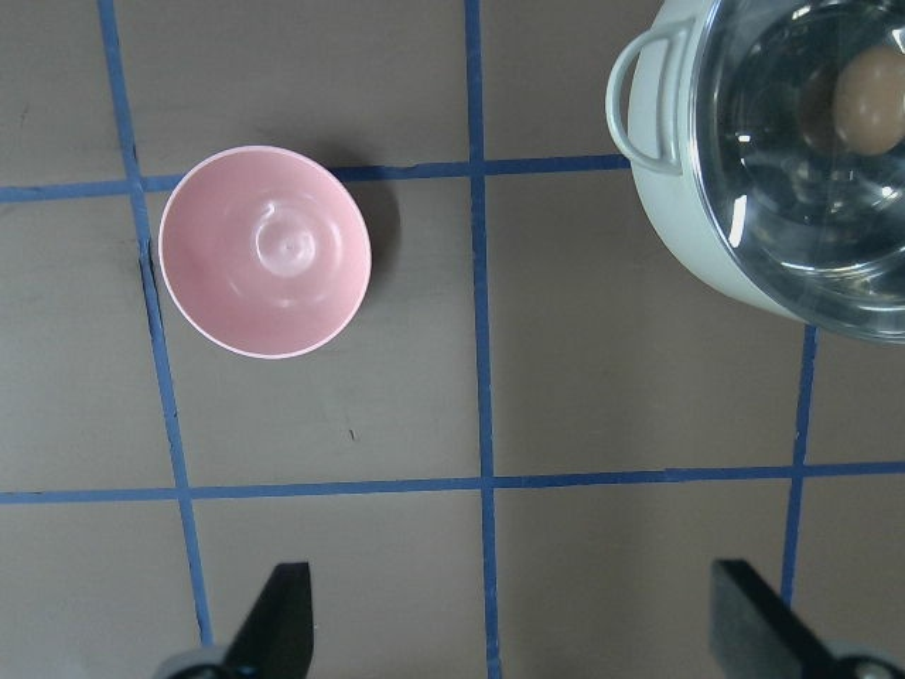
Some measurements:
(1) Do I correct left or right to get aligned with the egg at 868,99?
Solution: Right.
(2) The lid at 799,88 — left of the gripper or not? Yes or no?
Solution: No.
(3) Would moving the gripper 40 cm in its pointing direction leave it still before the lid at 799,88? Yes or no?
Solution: No.
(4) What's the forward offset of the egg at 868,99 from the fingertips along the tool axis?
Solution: 8.7 in.
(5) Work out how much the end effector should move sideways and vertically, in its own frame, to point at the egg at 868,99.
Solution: 8.6 in to the right / 6.7 in up.
